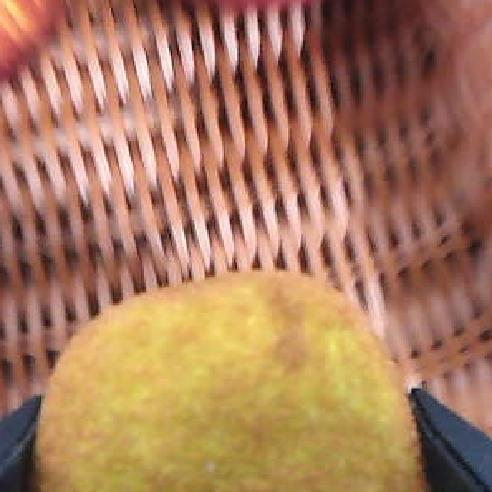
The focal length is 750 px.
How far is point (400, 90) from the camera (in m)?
0.170
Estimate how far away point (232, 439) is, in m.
0.093
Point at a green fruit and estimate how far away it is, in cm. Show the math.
Location: (231, 482)
Edges: (37, 452), (416, 452)
Apparent span = 416 - 37 = 379 px
Physical span: about 5.0 cm
Depth = focal length * physical span / apparent span = 750 * 5.0 / 379 = 9.9 cm
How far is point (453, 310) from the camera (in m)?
0.162
